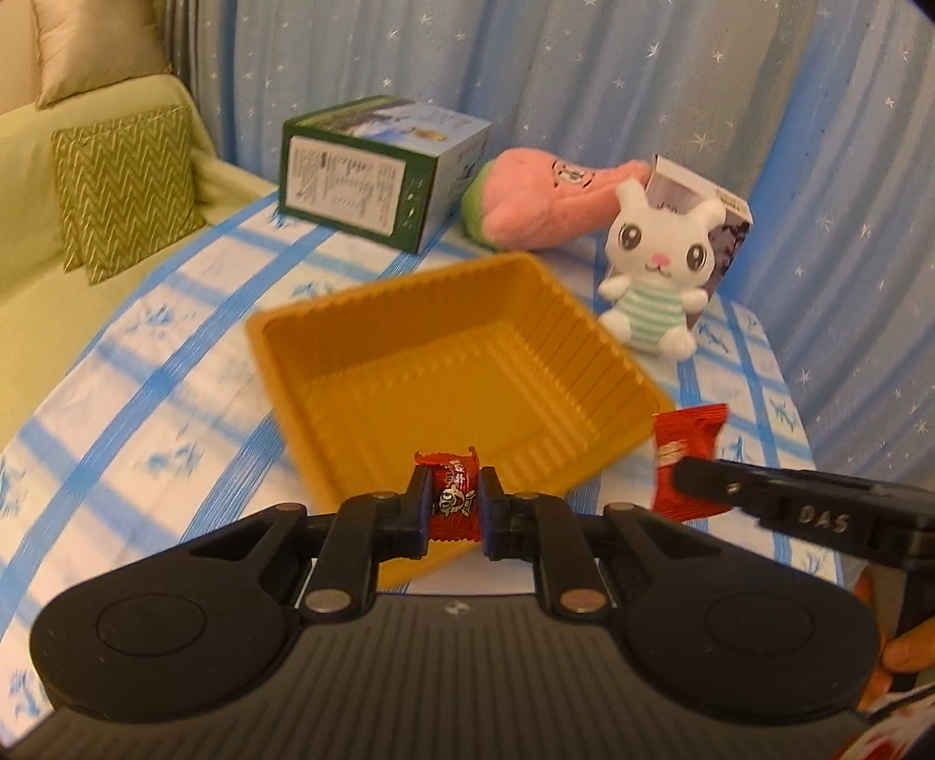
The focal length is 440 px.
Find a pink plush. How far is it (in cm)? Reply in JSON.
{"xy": [530, 199], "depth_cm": 48.1}
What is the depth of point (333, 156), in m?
0.447
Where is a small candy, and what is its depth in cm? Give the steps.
Position in the image: (453, 521)
Edge pixels: (446, 454), (454, 540)
Apparent size = sqrt((454 - 446)^2 + (540 - 454)^2) = 86 px
Actual size ≈ 2.9 cm
Distance = focal length * actual size / apparent size = 440 * 2.9 / 86 = 14.8 cm
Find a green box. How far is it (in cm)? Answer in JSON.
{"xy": [384, 167], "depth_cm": 44.1}
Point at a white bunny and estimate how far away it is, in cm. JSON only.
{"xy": [660, 254], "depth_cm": 40.4}
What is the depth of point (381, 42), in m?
0.691
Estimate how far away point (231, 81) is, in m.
0.942
